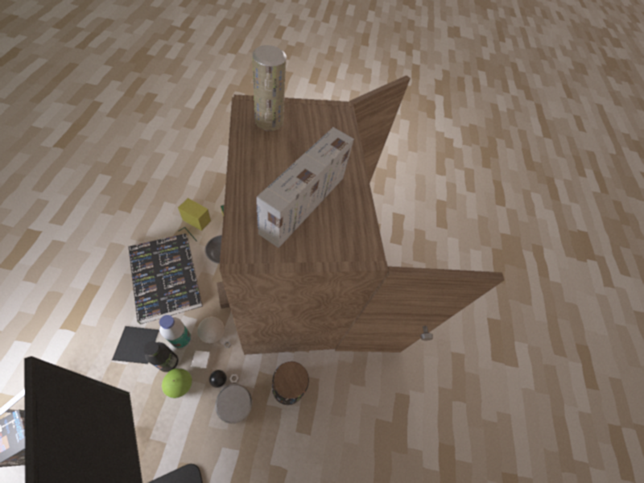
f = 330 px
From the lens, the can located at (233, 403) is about 0.790 m away.
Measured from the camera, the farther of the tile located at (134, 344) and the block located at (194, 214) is the block.
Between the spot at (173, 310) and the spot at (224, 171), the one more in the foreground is the spot at (173, 310).
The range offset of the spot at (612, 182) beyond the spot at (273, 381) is 0.703 m.
